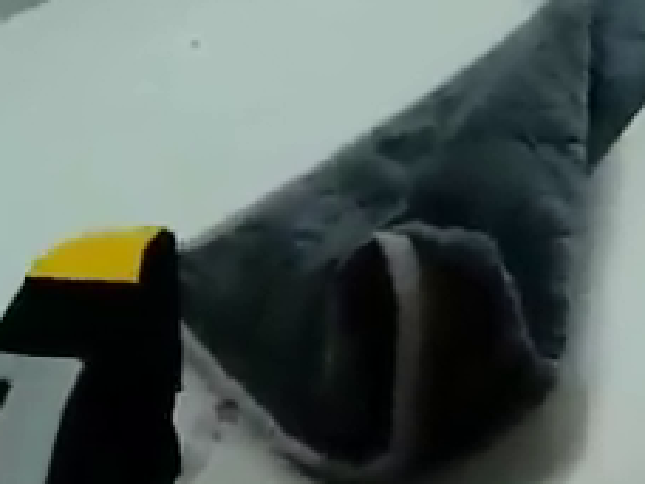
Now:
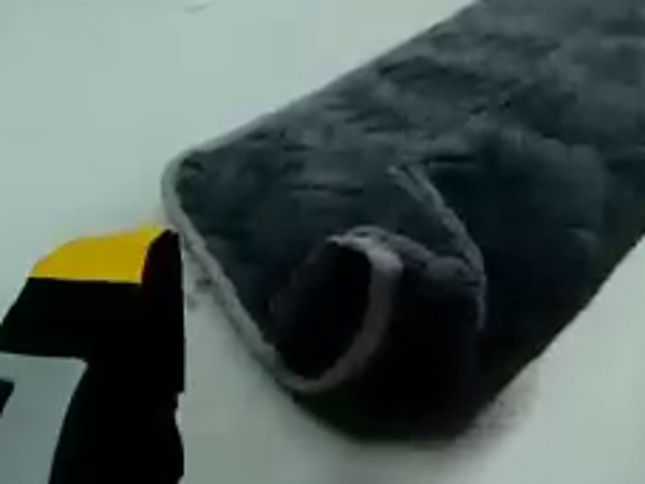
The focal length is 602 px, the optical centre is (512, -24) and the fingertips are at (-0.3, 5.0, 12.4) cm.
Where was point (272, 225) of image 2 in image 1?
[283, 312]
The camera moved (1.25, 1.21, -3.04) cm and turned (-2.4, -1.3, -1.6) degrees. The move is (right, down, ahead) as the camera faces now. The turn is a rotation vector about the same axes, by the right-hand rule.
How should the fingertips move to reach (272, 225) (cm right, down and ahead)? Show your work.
In image 1: (283, 312)
Lens distortion: too large to triangulate
Depth by eye ~ 20.4 cm
Right of the camera ~ -9.2 cm
Down from the camera ~ 9.5 cm
From the fingertips = (right, down, depth) - fingertips = (-9.2, 9.5, 20.4) - (-0.3, 5.0, 12.4) = (-8.9, 4.5, 8.0) cm
Between the fingers? no
